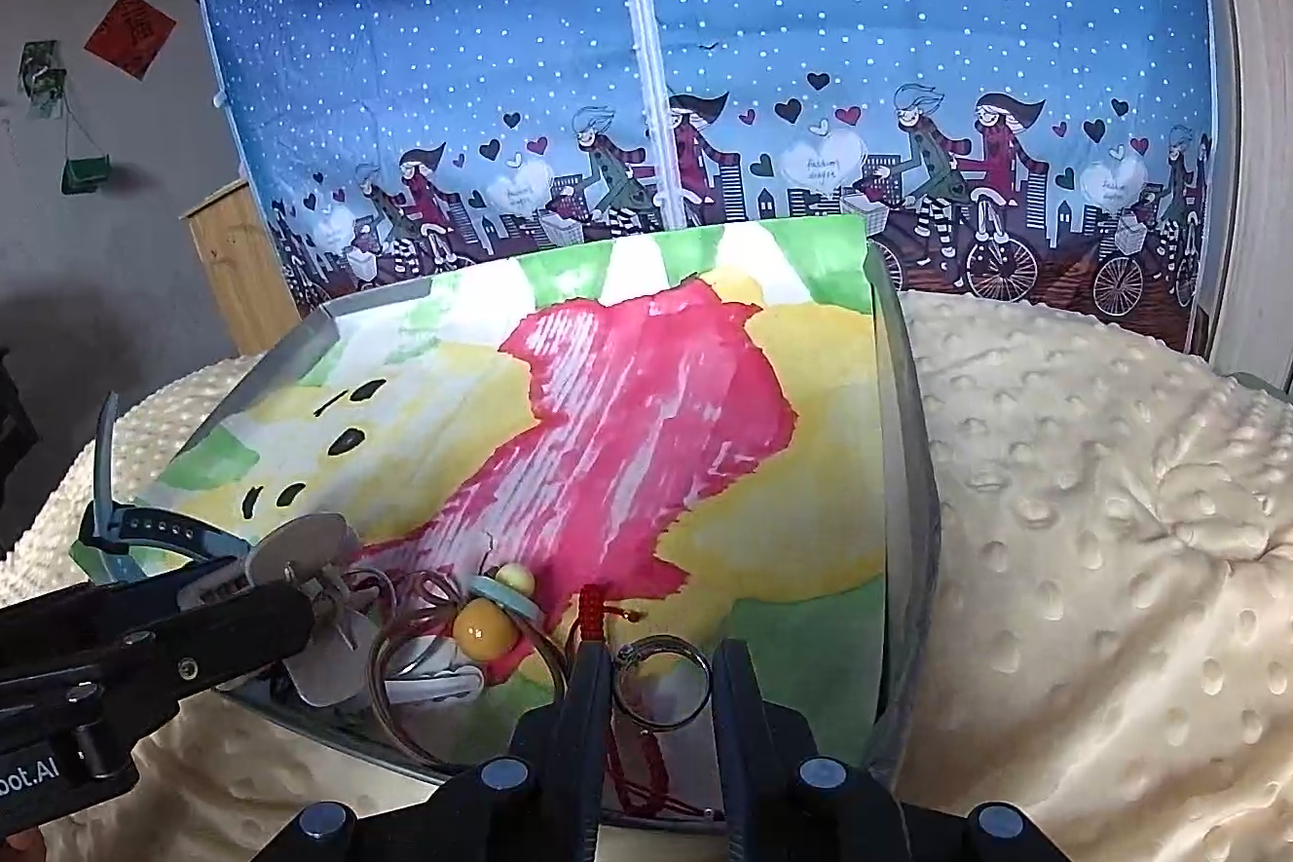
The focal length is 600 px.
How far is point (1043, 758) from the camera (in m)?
0.108
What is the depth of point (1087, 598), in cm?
13.2
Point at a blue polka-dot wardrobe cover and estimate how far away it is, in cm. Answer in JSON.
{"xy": [472, 54], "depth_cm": 58.6}
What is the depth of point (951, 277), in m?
0.619
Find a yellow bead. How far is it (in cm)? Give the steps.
Pixel: (483, 630)
Endpoints: (460, 609), (505, 654)
Apparent size = √((505 − 460)² + (654 − 609)²) = 64 px
Physical size ≈ 1.8 cm
Depth = focal length × physical size / apparent size = 600 × 1.8 / 64 = 16.9 cm
